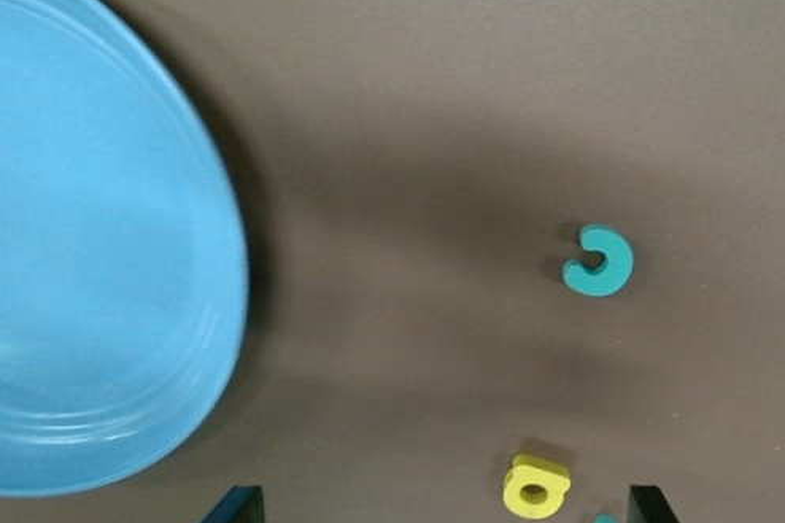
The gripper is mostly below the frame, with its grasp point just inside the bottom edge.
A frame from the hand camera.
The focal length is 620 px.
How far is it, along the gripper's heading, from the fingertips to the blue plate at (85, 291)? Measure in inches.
2.6
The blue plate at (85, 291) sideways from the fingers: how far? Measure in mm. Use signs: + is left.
+138
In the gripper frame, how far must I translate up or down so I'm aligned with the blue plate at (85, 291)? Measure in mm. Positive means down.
-47
